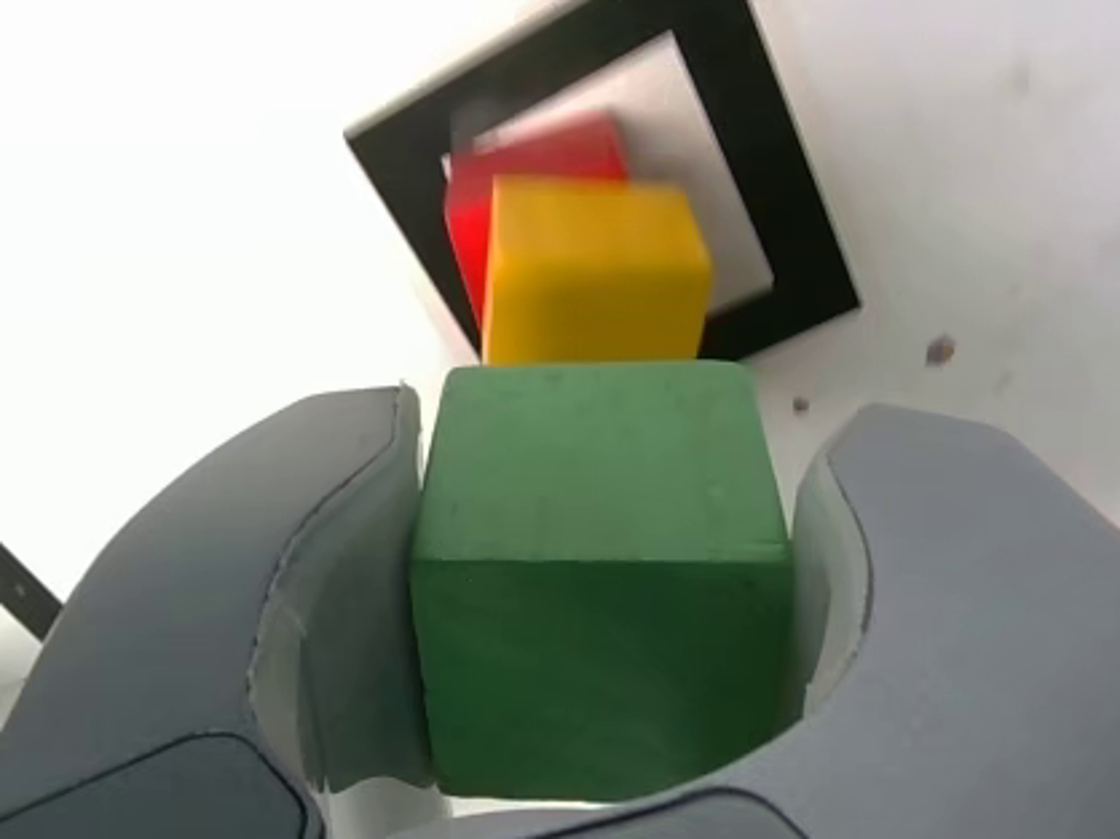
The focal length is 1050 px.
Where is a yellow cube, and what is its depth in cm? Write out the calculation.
Location: (598, 266)
Edge pixels: (488, 270), (711, 270)
Apparent size = 711 - 488 = 223 px
Real size ≈ 4.0 cm
Depth = focal length · real size / apparent size = 1050 · 4.0 / 223 = 18.8 cm
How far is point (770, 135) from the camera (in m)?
0.25
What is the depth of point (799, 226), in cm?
26.4
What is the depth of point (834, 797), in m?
0.06
